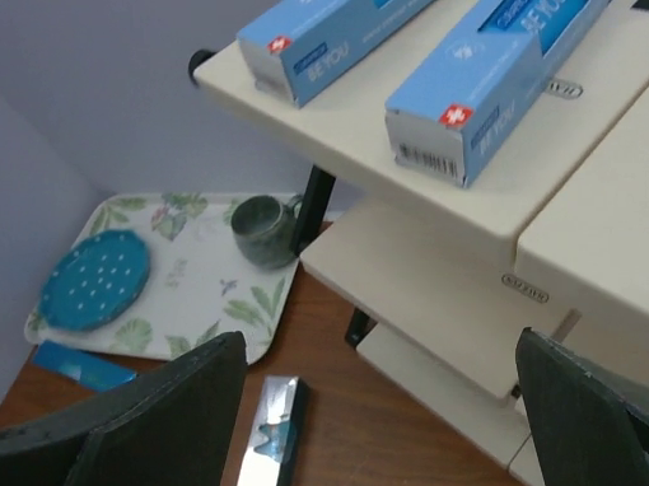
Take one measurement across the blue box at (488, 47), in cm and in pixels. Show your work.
Physical span ≈ 4.8 cm
Opposite edges: (457, 24), (542, 89)
Span in the image = √((542 - 457)² + (89 - 24)²) = 107 px
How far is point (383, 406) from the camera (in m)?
0.622
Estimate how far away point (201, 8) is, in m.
0.574
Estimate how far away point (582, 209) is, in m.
0.193
